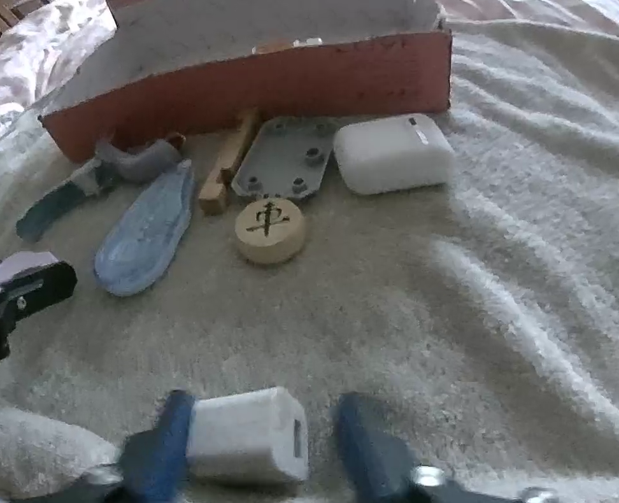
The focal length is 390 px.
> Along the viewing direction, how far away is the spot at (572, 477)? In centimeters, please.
8.8
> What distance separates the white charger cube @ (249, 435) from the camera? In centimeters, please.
9.2
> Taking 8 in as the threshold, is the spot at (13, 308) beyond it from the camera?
No
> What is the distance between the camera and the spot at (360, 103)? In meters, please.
0.210
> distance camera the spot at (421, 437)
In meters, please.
0.111
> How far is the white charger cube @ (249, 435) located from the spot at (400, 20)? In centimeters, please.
33.9
